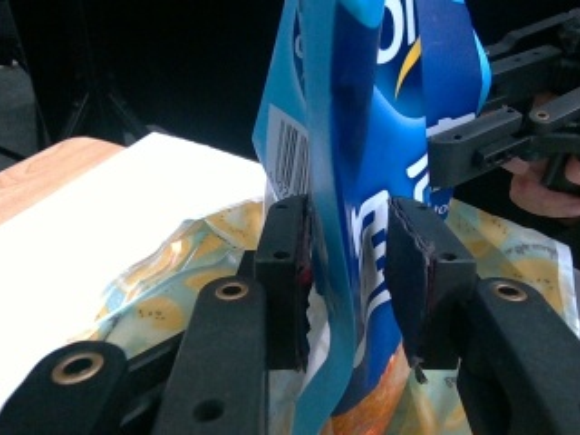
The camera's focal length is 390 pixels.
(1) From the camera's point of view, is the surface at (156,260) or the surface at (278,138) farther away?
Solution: Of the surface at (278,138) and the surface at (156,260), the camera is farther from the surface at (156,260).
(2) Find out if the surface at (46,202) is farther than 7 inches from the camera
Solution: Yes.
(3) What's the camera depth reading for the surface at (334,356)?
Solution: The distance from the camera to the surface at (334,356) comes out to 4 inches.
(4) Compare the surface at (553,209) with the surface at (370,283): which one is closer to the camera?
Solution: Of the surface at (370,283) and the surface at (553,209), the one nearer the lens is the surface at (370,283).
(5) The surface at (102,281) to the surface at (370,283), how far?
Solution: The segment joining the surface at (102,281) and the surface at (370,283) has a length of 9 inches.
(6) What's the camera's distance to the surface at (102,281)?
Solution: The surface at (102,281) lies at roughly 11 inches from the camera.
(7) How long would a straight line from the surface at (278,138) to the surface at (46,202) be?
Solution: From the surface at (278,138) to the surface at (46,202) it is 11 inches.
